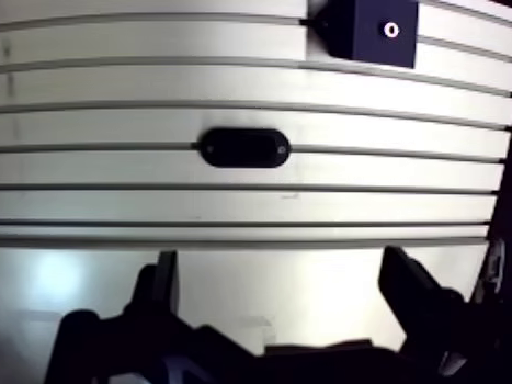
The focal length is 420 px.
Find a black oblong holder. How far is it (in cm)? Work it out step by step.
Location: (246, 148)
Endpoints: (194, 147), (291, 147)
Size in the image = 291 - 194 = 97 px
True size ≈ 11.2 cm
Depth = focal length * true size / size in the image = 420 * 11.2 / 97 = 48.5 cm
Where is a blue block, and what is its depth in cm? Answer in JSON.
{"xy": [371, 30], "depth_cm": 36.9}
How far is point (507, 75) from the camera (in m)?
0.452
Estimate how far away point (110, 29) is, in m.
0.424
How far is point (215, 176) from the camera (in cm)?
50.0
